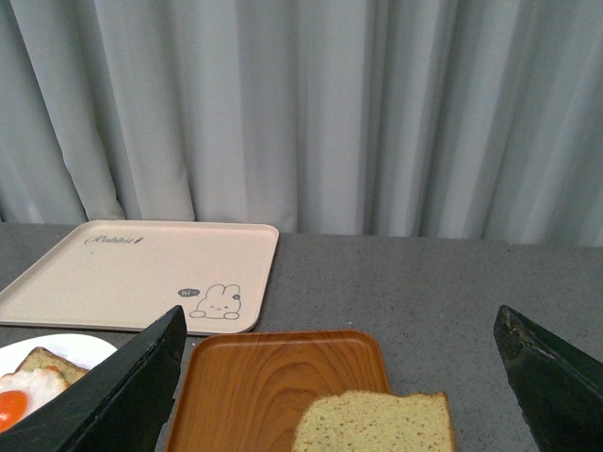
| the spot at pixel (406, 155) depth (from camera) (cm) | 62 |
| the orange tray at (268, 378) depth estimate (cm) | 42 |
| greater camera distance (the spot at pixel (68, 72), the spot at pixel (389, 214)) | spot at pixel (389, 214) |
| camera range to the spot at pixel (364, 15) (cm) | 51 |
